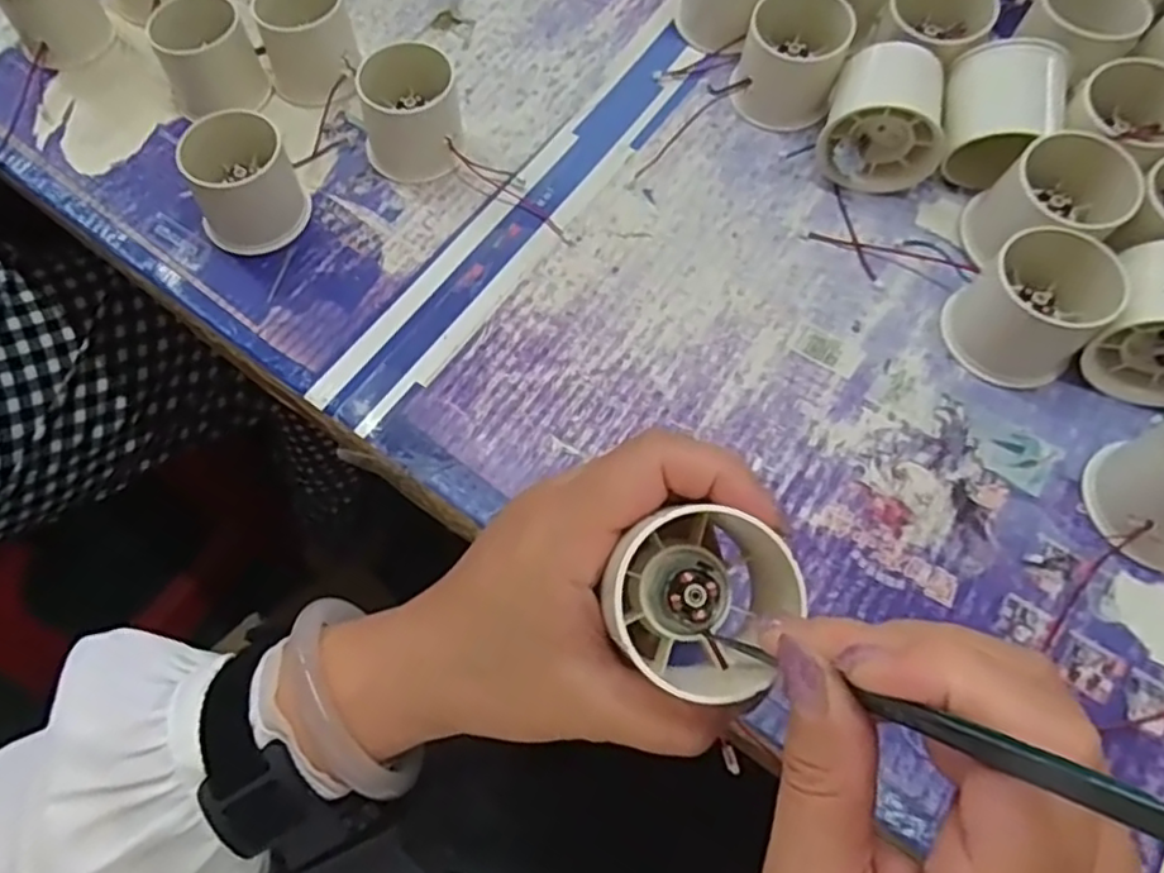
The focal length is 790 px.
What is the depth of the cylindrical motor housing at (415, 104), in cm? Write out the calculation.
Edge pixels: (408, 41), (408, 183)
Actual size ≈ 7.6 cm
Size in pixels = 183 − 41 = 142 px
Distance from the camera = focal length × actual size / size in pixels = 790 × 7.6 / 142 = 42.3 cm
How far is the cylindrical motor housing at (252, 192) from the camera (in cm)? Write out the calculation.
Edge pixels: (212, 113), (276, 251)
Actual size ≈ 7.9 cm
Size in pixels = √((276 − 212)² + (251 − 113)²) = 152 px
Distance from the camera = focal length × actual size / size in pixels = 790 × 7.9 / 152 = 41.1 cm
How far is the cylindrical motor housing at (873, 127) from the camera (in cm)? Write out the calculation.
Edge pixels: (880, 42), (880, 193)
Actual size ≈ 7.7 cm
Size in pixels = 193 − 42 = 151 px
Distance from the camera = focal length × actual size / size in pixels = 790 × 7.7 / 151 = 40.3 cm
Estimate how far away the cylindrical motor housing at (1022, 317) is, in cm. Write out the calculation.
Edge pixels: (971, 372), (1101, 243)
Actual size ≈ 8.2 cm
Size in pixels = √((1101 − 971)² + (372 − 243)²) = 183 px
Distance from the camera = focal length × actual size / size in pixels = 790 × 8.2 / 183 = 35.4 cm
